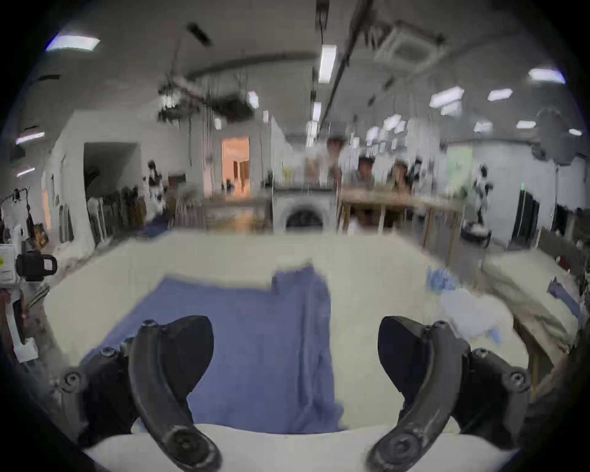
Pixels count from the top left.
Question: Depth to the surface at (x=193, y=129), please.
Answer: Depth: 487 centimetres.

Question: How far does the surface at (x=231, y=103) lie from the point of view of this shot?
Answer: 414 centimetres.

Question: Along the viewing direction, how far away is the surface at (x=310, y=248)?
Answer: Depth: 91 centimetres.

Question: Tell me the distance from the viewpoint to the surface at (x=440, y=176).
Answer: 487 centimetres, roughly.

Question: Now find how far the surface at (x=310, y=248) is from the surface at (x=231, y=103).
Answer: About 563 centimetres apart.

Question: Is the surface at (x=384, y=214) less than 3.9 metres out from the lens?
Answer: yes

